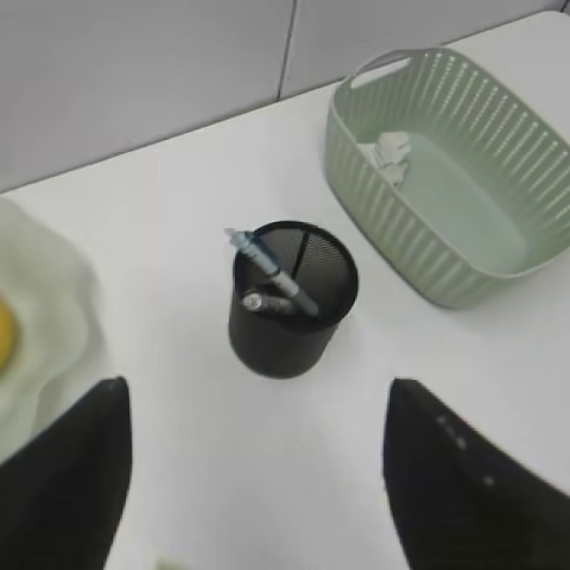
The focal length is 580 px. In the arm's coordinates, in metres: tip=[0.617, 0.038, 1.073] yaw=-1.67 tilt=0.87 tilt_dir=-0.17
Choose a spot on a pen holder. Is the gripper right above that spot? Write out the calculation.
Pen holder: at (278, 344)
Where the gripper would land: (206, 533)
Gap right in the picture ≈ 0.041 m
Gap up in the picture ≈ 0.106 m
Picture right, in the arm's axes = (cos(yaw), sin(yaw)) = (cos(-1.67), sin(-1.67)) = (-0.099, -0.995)
Picture up, in the arm's axes = (-sin(yaw), cos(yaw)) = (0.995, -0.099)
Move = gap right * picture right + gap up * picture up = 0.041 * (-0.099, -0.995) + 0.106 * (0.995, -0.099) = (0.101, -0.051) m
Goal = tip + move = (0.617, 0.038) + (0.101, -0.051) = (0.718, -0.013) m
Distance to move = sqrt(0.101^2 + (-0.051)^2) = 0.113 m
Lined up (within 0.02 m)? 0.113 >= 0.02, so no
